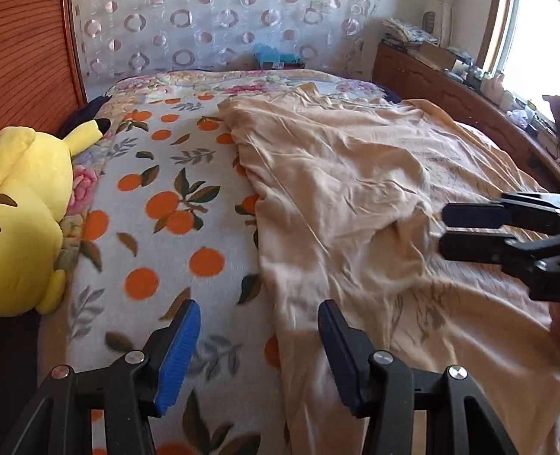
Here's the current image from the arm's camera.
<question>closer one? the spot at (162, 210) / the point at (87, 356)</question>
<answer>the point at (87, 356)</answer>
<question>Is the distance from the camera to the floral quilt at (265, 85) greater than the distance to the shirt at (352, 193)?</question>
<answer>yes</answer>
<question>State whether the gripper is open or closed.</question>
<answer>Open</answer>
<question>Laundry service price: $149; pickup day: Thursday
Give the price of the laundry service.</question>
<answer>$149</answer>
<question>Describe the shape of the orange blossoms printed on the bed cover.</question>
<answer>Roughly round</answer>
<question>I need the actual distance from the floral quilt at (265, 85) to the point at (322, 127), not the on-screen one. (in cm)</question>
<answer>about 94.5 cm</answer>
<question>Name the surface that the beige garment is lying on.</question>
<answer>A bed with a floral cover</answer>
